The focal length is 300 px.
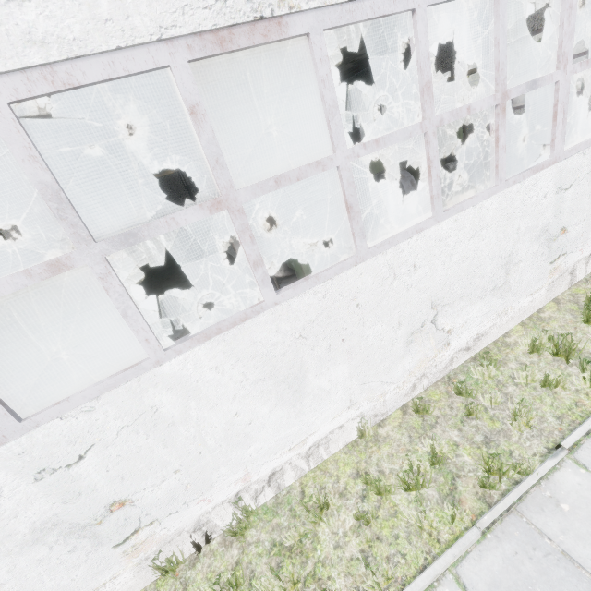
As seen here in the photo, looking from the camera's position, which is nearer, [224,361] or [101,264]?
[101,264]

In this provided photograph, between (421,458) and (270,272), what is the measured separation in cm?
757

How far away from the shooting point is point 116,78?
89.8 inches

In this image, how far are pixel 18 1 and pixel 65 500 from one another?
164 inches

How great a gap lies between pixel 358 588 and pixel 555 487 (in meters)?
2.49

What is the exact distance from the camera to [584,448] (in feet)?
11.9

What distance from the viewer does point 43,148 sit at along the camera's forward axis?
11500 mm

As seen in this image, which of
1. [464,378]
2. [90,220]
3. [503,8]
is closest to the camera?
[503,8]

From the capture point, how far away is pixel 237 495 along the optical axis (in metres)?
3.96

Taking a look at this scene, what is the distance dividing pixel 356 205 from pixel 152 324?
389 inches

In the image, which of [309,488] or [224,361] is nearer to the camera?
[224,361]

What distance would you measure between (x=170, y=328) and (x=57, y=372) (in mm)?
3333

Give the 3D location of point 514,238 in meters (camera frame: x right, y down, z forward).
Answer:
(3.62, -0.94, 4.87)

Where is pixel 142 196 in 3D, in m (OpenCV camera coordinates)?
(-9.31, -6.05, 18.00)

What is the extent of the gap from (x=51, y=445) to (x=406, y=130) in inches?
195

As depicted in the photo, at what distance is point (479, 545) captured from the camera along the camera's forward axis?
124 inches

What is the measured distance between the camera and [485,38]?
40.9 feet

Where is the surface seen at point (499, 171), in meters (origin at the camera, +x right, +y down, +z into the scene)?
(2.96, -1.81, 4.30)

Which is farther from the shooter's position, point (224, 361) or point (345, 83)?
point (345, 83)

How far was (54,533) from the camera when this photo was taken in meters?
3.05

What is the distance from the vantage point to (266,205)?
957 cm

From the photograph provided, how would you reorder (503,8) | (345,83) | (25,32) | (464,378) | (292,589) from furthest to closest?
(345,83)
(464,378)
(503,8)
(292,589)
(25,32)

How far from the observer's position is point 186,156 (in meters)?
18.4
